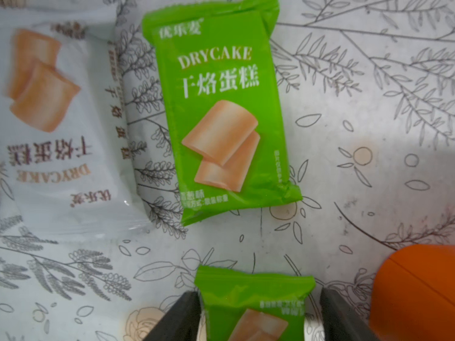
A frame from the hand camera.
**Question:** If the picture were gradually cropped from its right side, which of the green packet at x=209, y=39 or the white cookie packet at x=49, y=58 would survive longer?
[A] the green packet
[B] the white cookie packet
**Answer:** B

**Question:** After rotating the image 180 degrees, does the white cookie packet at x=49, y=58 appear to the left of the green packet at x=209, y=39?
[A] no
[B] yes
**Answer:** A

